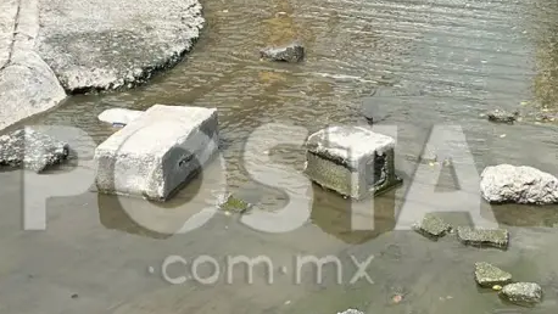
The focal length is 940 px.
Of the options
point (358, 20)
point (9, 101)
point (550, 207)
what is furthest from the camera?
point (358, 20)

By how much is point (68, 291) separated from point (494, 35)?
317 cm

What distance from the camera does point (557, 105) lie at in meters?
4.80

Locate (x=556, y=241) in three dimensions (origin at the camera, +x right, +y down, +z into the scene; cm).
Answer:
(109, 33, 378)

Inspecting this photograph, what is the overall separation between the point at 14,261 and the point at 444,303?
1.70 metres

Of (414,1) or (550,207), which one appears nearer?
(550,207)

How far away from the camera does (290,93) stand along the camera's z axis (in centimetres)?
510

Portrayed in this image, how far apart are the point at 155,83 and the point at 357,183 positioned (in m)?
1.70

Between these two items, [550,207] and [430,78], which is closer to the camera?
[550,207]

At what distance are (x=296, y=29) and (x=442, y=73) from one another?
114 cm

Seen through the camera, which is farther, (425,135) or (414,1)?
(414,1)

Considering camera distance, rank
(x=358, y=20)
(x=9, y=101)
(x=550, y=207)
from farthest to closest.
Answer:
(x=358, y=20), (x=9, y=101), (x=550, y=207)

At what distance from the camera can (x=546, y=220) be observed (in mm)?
3916

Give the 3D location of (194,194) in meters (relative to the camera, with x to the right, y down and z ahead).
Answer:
(-0.38, 0.16, 4.24)

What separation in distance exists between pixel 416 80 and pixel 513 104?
564mm

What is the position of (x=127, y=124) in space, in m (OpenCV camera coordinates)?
(-0.72, -0.15, 4.49)

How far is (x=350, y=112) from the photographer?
486 centimetres

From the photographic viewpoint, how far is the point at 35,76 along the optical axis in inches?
199

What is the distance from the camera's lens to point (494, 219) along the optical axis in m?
3.94

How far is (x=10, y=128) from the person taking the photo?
482 centimetres

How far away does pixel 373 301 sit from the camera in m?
3.48

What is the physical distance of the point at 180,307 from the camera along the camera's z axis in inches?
137

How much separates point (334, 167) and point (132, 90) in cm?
157
